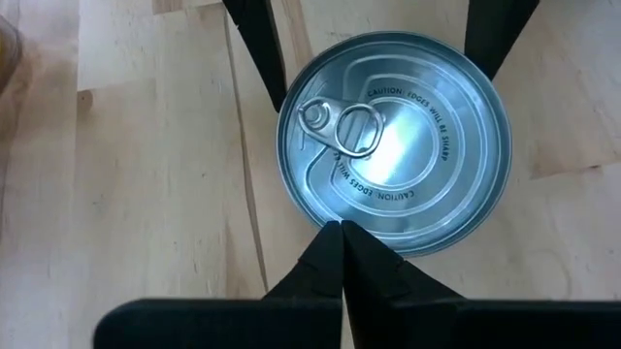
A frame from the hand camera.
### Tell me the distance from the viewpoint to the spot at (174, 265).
About 14.0 centimetres.

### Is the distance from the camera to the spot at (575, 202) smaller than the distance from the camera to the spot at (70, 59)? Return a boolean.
True

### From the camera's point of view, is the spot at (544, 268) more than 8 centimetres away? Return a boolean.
True

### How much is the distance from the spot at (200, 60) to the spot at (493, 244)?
About 17.5 centimetres.

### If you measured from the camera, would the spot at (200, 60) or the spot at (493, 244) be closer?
The spot at (493, 244).

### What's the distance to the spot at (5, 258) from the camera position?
About 14.3 centimetres.

